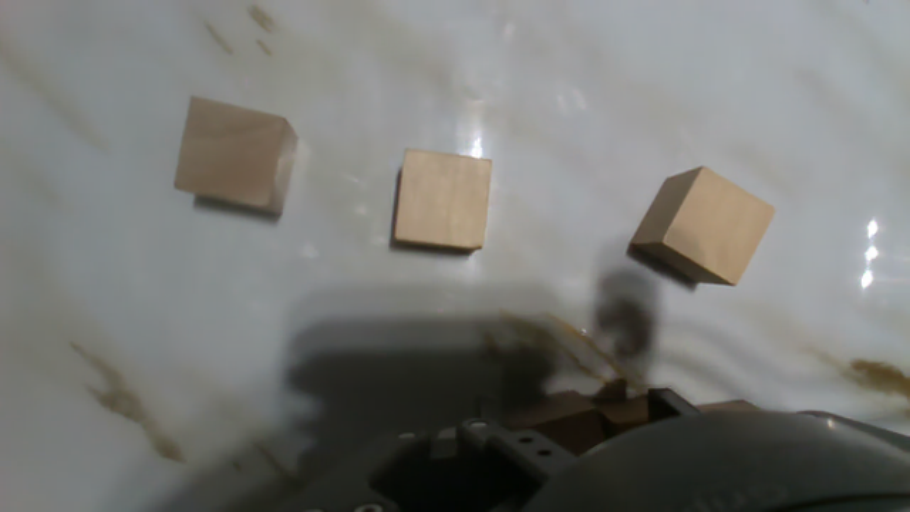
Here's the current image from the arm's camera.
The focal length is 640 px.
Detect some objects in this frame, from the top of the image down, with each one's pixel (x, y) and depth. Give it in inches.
1. wooden cube: [236, 155], 7.9 in
2. wooden cube: [442, 198], 8.2 in
3. wooden cube: [707, 228], 8.5 in

